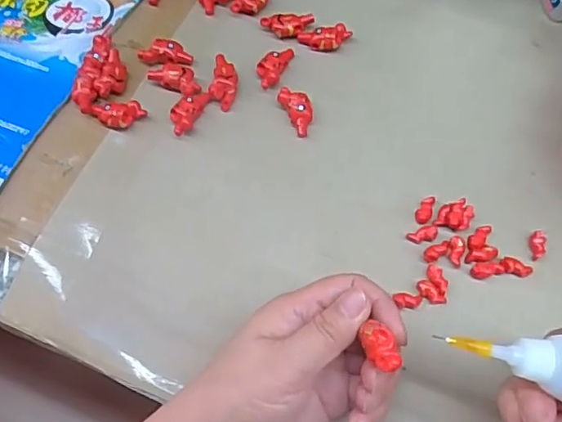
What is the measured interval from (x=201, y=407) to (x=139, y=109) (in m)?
0.21

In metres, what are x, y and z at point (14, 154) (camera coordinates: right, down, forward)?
(-0.179, -0.038, 0.367)

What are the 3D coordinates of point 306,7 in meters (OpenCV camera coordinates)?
(0.020, -0.156, 0.420)

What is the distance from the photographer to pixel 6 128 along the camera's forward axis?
376 millimetres

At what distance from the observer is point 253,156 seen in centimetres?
36.6

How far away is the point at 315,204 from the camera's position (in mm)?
345

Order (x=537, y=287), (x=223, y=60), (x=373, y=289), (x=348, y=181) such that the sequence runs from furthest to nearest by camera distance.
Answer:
1. (x=223, y=60)
2. (x=348, y=181)
3. (x=537, y=287)
4. (x=373, y=289)

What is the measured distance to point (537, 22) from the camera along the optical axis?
414mm

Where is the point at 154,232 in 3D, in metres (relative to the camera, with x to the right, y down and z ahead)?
(-0.080, 0.014, 0.346)

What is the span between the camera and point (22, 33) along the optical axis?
41.9cm

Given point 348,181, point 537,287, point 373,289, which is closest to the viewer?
point 373,289

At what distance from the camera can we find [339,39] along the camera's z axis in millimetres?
399

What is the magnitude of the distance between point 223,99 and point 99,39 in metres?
0.11

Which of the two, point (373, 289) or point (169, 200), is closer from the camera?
point (373, 289)

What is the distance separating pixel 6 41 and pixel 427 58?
31.7 centimetres

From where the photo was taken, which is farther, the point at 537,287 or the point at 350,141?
the point at 350,141

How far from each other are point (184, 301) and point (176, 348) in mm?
28

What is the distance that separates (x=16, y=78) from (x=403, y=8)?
0.29 meters

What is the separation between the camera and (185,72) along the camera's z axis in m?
0.38

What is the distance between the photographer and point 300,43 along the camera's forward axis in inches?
16.10

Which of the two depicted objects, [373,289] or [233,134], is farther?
[233,134]

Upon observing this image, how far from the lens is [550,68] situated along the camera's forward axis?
1.300 ft

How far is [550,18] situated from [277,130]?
0.23m
